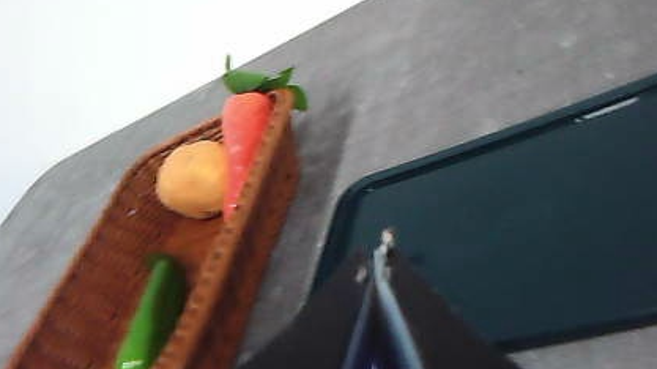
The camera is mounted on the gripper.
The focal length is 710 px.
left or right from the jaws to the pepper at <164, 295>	Left
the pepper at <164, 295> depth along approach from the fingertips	32.2 centimetres
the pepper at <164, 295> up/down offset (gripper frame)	21.9 centimetres down
